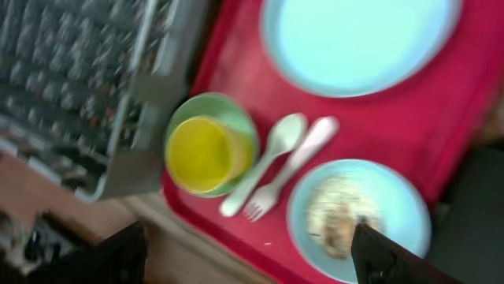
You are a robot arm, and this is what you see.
the pale blue plate at column 358, row 39 forward distance from tips along the tool axis ... 22.9 centimeters
up-down alignment to the pale blue plate at column 358, row 39, tool frame ... up by 5.7 centimeters
gripper advance to level with the yellow cup at column 201, row 154 ... 18.0 centimeters
required lateral move for the yellow cup at column 201, row 154 ... left
the pale blue plate at column 358, row 39 left-right offset from the jaws ... right by 11.8 centimeters
